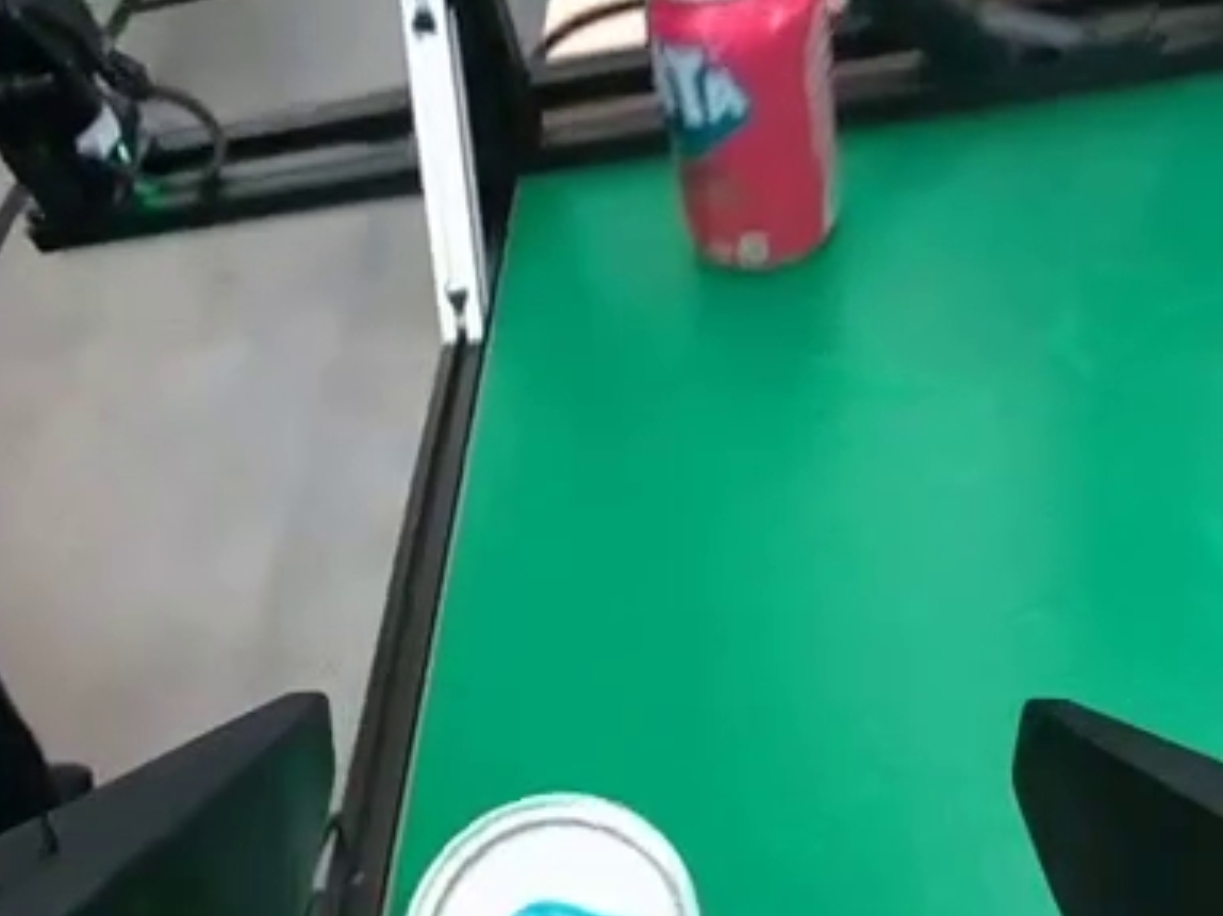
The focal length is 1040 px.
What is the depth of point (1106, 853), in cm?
9.0
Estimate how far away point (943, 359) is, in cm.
39.1
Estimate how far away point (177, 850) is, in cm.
7.3
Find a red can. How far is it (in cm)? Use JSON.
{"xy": [739, 33], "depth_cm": 34.9}
